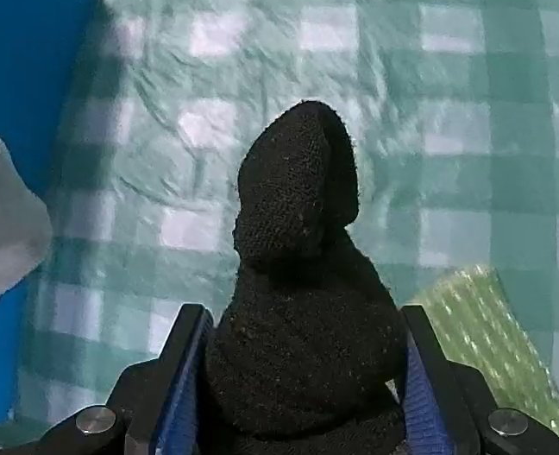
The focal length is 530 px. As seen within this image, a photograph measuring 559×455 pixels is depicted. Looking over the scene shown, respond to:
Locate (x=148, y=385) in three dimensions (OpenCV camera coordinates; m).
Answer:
(-0.023, 0.028, 0.089)

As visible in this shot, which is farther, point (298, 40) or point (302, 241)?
point (298, 40)

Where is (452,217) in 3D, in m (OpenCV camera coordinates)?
(0.084, -0.004, 0.251)

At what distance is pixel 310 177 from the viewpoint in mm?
95

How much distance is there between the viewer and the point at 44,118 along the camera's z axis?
0.31 metres

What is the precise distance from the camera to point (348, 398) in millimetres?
92

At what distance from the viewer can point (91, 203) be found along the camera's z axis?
0.31 meters

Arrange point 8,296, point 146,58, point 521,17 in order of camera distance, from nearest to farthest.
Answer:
point 521,17, point 8,296, point 146,58

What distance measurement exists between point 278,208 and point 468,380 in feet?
0.15

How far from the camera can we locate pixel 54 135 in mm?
323

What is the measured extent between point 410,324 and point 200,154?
0.21 meters

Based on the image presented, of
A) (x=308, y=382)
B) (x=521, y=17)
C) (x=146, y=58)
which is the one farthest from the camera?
(x=146, y=58)

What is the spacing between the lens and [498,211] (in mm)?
245

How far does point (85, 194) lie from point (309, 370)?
25.2 cm

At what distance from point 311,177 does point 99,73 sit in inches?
10.80

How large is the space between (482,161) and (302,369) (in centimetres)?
19.4

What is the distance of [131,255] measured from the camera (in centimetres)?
29.4

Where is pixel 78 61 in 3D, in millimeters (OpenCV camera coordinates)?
(-137, -110, 330)

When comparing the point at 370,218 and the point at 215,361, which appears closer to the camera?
the point at 215,361

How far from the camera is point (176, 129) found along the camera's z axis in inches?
11.82

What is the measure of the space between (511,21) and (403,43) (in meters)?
0.06

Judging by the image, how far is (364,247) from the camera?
26.0cm

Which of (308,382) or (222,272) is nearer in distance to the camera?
(308,382)
